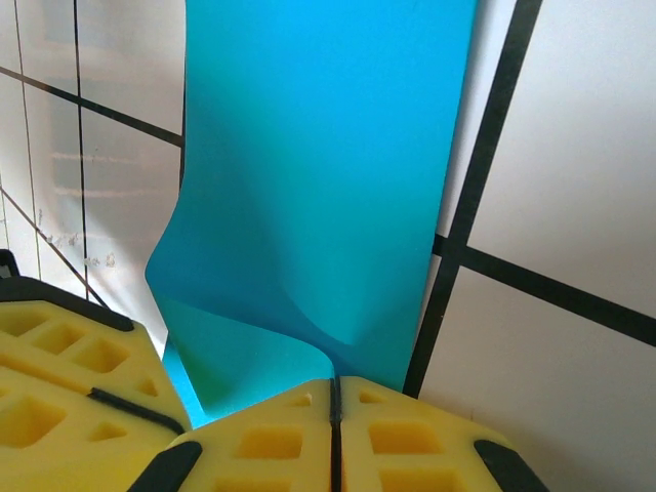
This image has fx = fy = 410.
Measured from the camera, the sheet @ (318, 174) is 9.6 centimetres away.
Comparing how far the surface at (38, 71) and the surface at (537, 268) are from the camera, the farther is the surface at (38, 71).
Measured from the camera, the surface at (369, 19) is 8.0 centimetres away.
The z-distance from the camera to the surface at (318, 32) is 8.9 centimetres.
In this image, the depth of the surface at (188, 113) is roughly 12.9 centimetres.
Measured from the camera, the farther of the surface at (564, 161) and the surface at (39, 196) is the surface at (39, 196).
